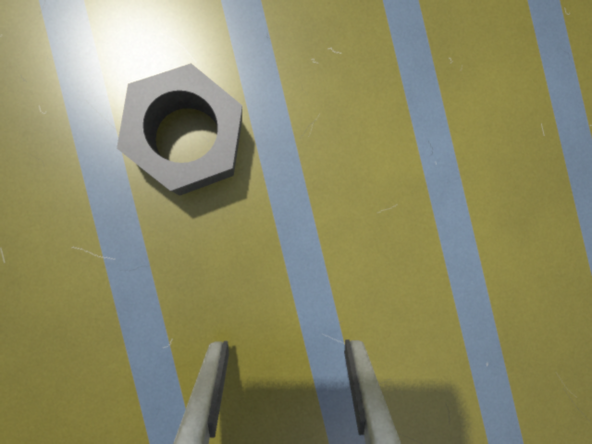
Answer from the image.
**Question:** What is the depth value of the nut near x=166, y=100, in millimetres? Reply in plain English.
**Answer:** The distance between the lens and the nut near x=166, y=100 is 117mm.

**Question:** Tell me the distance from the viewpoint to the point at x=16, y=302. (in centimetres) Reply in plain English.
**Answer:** The camera is separated from the point at x=16, y=302 by 12.1cm.

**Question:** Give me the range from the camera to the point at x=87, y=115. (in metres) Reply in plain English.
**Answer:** From where the picture was taken, the point at x=87, y=115 is about 0.124m away.

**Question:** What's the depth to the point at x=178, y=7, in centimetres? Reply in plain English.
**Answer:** The depth of the point at x=178, y=7 is 12.9cm.

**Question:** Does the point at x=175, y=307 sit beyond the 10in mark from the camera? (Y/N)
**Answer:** N

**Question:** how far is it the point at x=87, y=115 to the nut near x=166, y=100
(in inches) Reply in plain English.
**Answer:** In the real scene, the point at x=87, y=115 and the nut near x=166, y=100 are separated by 1.1in, point to point.

